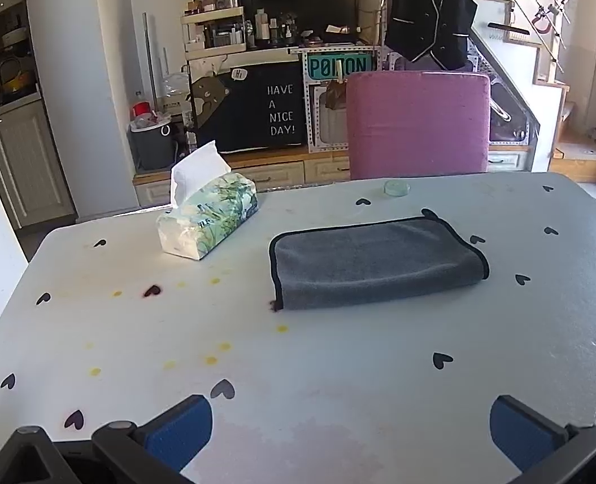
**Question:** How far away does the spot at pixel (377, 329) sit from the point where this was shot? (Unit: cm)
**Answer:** 50.4

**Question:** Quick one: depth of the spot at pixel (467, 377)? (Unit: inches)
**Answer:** 16.8

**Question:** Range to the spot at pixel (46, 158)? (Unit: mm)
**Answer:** 2169

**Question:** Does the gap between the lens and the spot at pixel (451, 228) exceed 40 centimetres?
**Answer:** yes

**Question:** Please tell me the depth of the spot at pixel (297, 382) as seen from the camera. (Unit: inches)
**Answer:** 17.7

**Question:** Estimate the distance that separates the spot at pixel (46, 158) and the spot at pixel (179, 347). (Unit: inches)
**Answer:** 88.5

